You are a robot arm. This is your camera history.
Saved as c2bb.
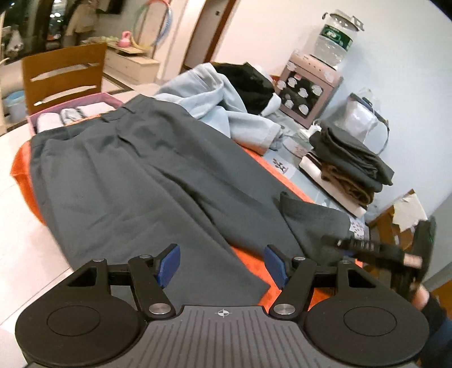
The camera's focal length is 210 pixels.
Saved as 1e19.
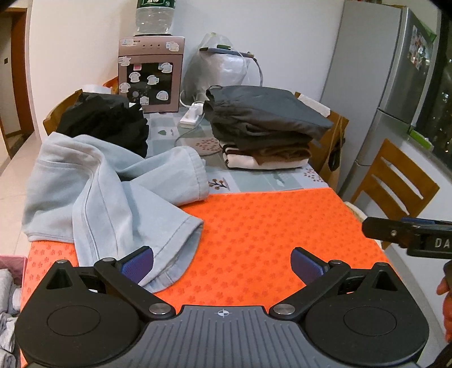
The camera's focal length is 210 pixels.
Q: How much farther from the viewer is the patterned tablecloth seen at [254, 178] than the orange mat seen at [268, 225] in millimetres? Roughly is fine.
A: It's 129 millimetres farther away.
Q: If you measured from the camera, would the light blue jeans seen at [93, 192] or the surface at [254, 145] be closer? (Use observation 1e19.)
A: The light blue jeans seen at [93, 192] is closest.
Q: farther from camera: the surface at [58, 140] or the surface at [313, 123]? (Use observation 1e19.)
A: My answer is the surface at [313, 123].
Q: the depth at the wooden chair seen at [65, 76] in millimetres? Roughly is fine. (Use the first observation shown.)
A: Somewhere near 623 millimetres.
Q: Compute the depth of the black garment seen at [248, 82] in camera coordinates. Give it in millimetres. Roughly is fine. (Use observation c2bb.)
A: 633 millimetres.
